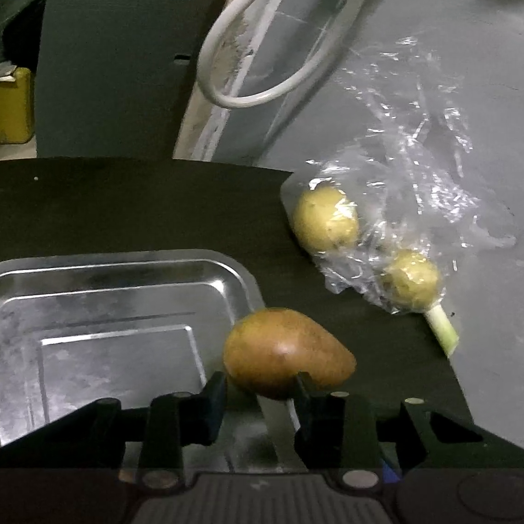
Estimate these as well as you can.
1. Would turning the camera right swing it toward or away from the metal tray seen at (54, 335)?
Away from.
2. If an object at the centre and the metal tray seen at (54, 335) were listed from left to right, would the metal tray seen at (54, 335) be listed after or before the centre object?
Before.
